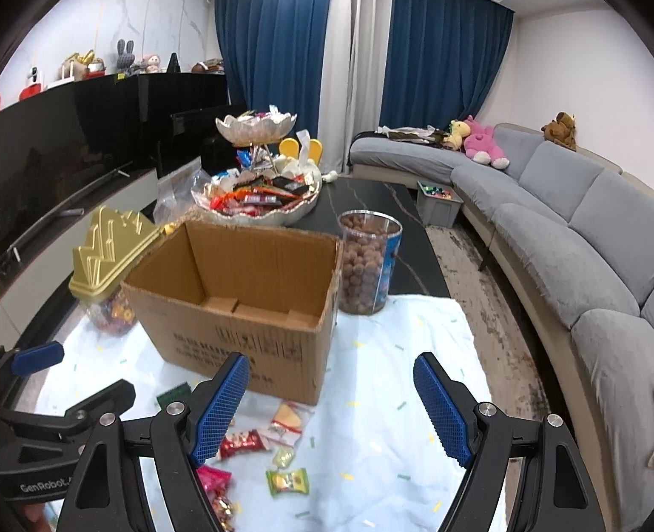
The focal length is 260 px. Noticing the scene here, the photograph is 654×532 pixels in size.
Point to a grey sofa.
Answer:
[561, 228]

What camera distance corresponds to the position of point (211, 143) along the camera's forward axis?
1.73 meters

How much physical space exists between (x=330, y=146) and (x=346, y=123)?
28.5 centimetres

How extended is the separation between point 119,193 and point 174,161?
580 mm

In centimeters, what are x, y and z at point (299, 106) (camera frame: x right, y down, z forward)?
(-26.9, -153.0, 216.6)

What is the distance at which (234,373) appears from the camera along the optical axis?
9.7 centimetres

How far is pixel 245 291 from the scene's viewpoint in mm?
394

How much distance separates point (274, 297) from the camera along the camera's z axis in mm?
388

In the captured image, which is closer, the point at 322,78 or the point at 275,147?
the point at 322,78

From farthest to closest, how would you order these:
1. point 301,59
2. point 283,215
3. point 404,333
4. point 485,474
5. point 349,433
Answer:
point 301,59
point 283,215
point 404,333
point 349,433
point 485,474

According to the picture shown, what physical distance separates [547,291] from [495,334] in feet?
1.07

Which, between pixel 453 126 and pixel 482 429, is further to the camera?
pixel 453 126

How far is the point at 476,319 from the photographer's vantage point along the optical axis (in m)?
0.96

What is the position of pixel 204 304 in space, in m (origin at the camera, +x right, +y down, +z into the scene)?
(-0.205, 0.063, 0.403)

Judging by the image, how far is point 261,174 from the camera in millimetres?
662

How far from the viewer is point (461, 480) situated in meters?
0.19

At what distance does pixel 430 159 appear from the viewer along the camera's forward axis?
1.66 metres

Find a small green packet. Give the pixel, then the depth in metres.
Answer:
(287, 481), 0.197 metres

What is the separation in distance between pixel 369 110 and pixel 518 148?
1.43m
